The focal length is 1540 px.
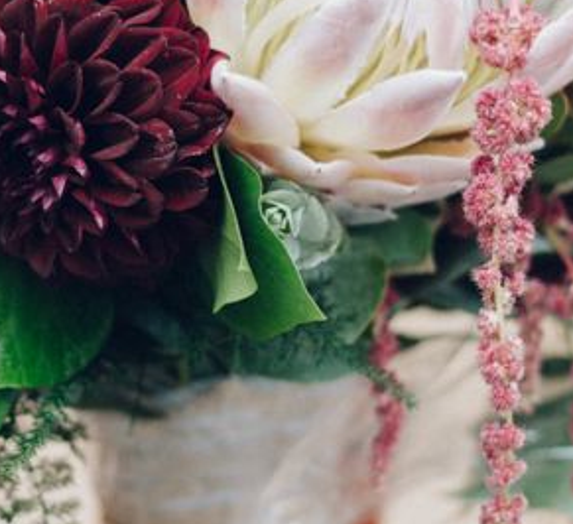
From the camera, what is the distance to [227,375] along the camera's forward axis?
52cm

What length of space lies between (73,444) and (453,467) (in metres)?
0.21

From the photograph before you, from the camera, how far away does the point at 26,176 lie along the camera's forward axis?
0.41 m

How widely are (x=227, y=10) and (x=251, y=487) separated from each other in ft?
0.77

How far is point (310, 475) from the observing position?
0.60 metres

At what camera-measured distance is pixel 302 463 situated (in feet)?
1.93

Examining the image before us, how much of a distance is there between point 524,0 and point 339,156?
0.07m

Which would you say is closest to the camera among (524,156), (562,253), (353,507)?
(524,156)

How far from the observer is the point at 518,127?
0.39 m

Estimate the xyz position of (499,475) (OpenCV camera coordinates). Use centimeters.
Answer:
(5, 5, 40)

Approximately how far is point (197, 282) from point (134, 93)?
0.07 m

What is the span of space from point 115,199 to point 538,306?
16 cm

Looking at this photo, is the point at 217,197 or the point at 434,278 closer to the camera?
the point at 217,197

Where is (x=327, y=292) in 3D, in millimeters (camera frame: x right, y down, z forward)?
(12, 9, 463)

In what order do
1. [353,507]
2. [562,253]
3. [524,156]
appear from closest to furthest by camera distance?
[524,156] → [562,253] → [353,507]

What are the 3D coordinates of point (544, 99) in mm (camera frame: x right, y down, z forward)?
(65, -41, 392)

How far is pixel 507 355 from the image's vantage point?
0.39 meters

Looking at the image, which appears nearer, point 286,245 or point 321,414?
point 286,245

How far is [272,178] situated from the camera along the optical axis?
43cm

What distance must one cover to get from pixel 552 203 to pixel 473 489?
0.19 meters

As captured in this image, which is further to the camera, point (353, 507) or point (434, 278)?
point (353, 507)

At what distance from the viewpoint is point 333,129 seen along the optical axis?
416 millimetres

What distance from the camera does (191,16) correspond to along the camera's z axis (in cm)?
41
